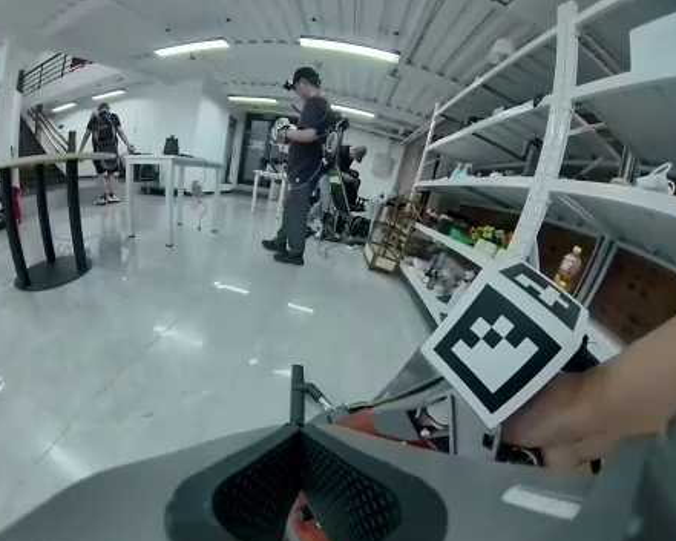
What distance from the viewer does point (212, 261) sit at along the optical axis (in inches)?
65.47

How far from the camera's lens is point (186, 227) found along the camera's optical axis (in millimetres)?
2344

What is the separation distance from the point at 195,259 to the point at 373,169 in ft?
17.58

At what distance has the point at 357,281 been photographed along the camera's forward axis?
82.54 inches

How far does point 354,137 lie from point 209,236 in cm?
484.8

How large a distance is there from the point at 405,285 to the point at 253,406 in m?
2.04

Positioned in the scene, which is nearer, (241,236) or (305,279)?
(305,279)

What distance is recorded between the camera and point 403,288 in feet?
7.50

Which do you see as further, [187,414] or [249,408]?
[249,408]

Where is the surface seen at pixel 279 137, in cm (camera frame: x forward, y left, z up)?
(167.4, 41.2, 103.7)

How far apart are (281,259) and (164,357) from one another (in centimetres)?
142.2

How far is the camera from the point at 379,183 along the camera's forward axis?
600.7 centimetres

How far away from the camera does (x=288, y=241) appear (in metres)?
2.08

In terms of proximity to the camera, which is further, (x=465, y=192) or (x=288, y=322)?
(x=465, y=192)

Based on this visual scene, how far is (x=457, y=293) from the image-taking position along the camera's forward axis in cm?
151.4

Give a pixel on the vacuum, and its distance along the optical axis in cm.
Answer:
(400, 419), 16.9 cm

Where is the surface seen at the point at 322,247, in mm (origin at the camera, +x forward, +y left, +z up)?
(2919, 187, 290)

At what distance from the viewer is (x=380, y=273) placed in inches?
99.95
